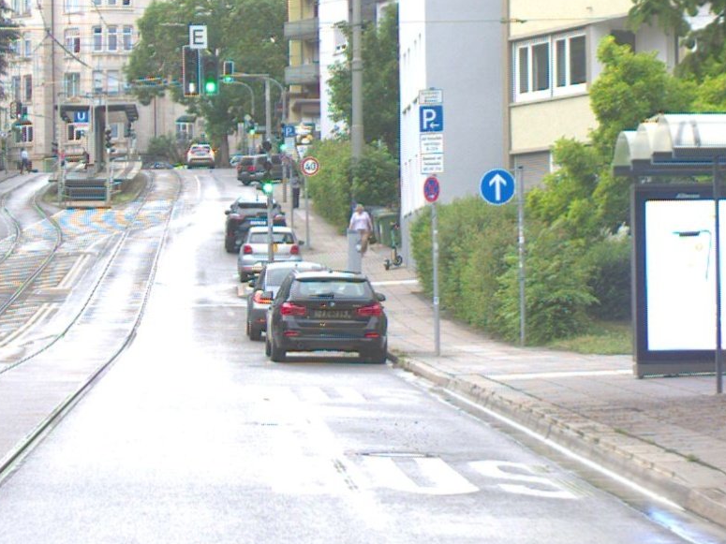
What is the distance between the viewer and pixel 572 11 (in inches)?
3021

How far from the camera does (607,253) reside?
5412 centimetres

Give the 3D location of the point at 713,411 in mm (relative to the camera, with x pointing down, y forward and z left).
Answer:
(1276, 29765, -3217)

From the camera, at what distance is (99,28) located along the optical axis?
53740 mm

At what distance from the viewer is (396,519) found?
19.4m

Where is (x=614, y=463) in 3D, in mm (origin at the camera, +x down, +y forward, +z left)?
(1497, 25503, -1990)

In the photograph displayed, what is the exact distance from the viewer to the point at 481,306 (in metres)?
67.5

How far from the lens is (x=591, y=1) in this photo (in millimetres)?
75663

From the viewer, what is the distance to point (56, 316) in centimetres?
7352

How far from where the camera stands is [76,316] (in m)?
73.6

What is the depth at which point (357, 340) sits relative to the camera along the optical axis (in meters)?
49.5

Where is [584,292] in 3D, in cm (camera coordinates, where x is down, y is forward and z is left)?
(34, 5348, -365)
